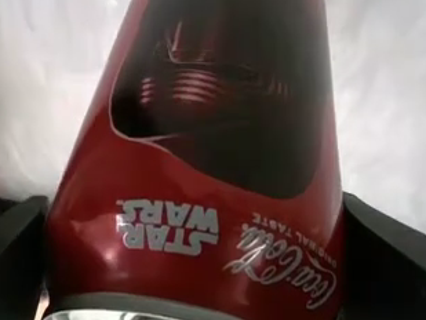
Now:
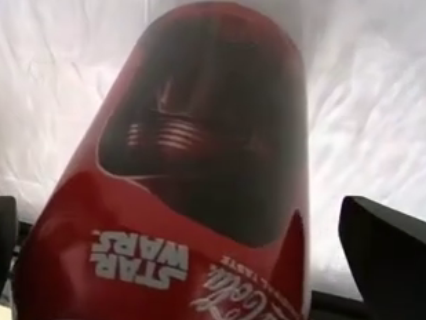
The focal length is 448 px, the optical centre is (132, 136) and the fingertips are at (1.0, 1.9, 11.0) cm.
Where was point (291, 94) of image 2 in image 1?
[313, 27]
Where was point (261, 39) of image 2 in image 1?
out of view
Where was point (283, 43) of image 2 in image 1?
out of view
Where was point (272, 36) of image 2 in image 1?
out of view
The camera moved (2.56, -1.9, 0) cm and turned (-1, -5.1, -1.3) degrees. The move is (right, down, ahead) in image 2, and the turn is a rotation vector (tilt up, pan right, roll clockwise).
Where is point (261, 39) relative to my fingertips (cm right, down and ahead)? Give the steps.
Match in image 1: out of view, so can't triangulate
Estimated depth ≈ 14.1 cm
Right of the camera = (x − centre x) × depth ÷ focal length = (261 − 132) × 14.1 ÷ 448 = 4.1 cm
Down from the camera = (y − centre y) × depth ÷ focal length = (39 − 136) × 14.1 ÷ 448 = -3.1 cm
Offset = (right, down, depth) − fingertips = (4.1, -3.1, 14.1) − (1.0, 1.9, 11.0) = (3.1, -5.0, 3.1) cm
Between the fingers? no
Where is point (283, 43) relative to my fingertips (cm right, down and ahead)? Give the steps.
Match in image 1: out of view, so can't triangulate
Estimated depth ≈ 14.9 cm
Right of the camera = (x − centre x) × depth ÷ focal length = (283 − 132) × 14.9 ÷ 448 = 5.0 cm
Down from the camera = (y − centre y) × depth ÷ focal length = (43 − 136) × 14.9 ÷ 448 = -3.1 cm
Offset = (right, down, depth) − fingertips = (5.0, -3.1, 14.9) − (1.0, 1.9, 11.0) = (4.0, -5.0, 3.9) cm
Between the fingers? no
